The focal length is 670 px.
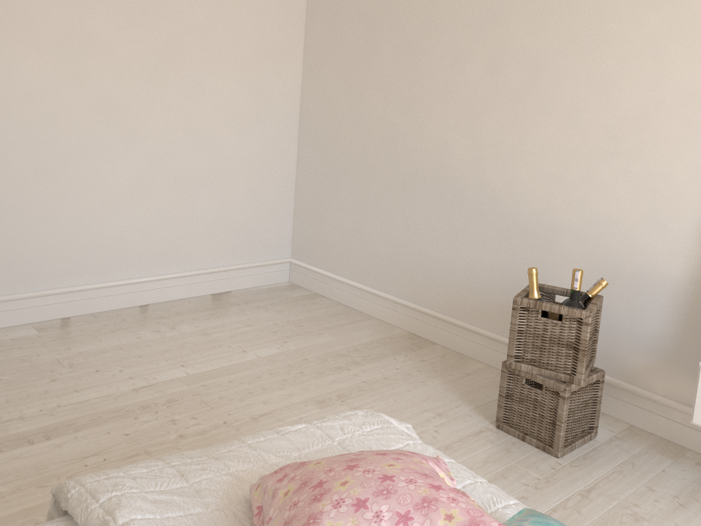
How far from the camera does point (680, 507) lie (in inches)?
87.7

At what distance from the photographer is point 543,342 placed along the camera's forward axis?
96.9 inches

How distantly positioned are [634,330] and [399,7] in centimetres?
197

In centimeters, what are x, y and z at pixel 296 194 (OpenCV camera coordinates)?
(-35, -44, 425)

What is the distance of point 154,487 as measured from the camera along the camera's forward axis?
1.19 m

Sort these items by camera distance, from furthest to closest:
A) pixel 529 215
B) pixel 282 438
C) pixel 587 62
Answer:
pixel 529 215 → pixel 587 62 → pixel 282 438

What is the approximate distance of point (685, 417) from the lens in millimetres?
2605

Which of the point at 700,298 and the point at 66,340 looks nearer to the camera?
the point at 700,298

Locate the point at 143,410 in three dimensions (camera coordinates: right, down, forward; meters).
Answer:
(-0.78, 0.55, 2.57)

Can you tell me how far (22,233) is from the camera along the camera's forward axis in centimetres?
320

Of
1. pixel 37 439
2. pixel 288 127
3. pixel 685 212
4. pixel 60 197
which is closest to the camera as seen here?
pixel 37 439

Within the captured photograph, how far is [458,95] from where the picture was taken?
3.20 m

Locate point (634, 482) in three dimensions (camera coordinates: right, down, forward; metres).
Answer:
(0.95, 0.73, 2.35)

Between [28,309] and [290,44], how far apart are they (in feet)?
6.86

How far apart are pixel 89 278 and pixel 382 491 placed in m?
2.89

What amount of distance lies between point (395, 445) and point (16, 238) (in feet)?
8.20

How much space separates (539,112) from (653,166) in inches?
21.9

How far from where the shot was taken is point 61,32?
3.08 metres

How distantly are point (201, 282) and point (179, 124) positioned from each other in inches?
37.0

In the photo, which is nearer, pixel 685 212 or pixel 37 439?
pixel 37 439

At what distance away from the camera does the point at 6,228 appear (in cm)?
315

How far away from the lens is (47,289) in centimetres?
336

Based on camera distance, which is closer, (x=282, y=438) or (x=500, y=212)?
(x=282, y=438)
